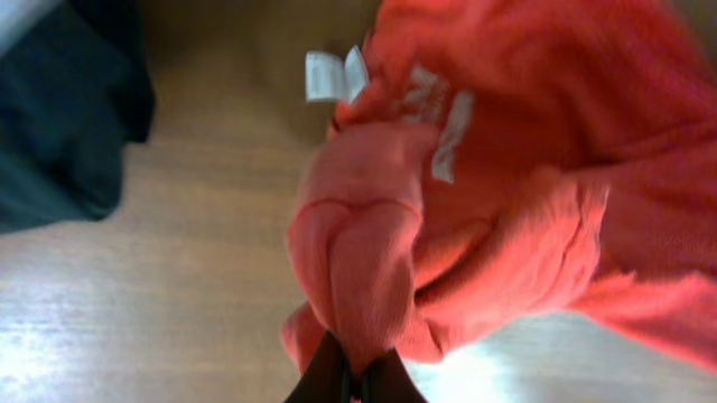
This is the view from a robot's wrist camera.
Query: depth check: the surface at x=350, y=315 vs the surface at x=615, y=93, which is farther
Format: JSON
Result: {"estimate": "surface at x=615, y=93"}
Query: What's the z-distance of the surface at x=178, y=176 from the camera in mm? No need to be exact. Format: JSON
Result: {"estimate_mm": 283}
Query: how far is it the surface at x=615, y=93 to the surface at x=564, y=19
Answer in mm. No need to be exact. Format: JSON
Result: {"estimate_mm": 81}
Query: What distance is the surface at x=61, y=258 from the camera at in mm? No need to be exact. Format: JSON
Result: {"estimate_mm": 281}
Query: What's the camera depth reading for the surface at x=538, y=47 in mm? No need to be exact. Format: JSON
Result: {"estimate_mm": 302}
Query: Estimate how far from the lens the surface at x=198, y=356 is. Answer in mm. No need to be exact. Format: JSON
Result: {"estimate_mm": 318}
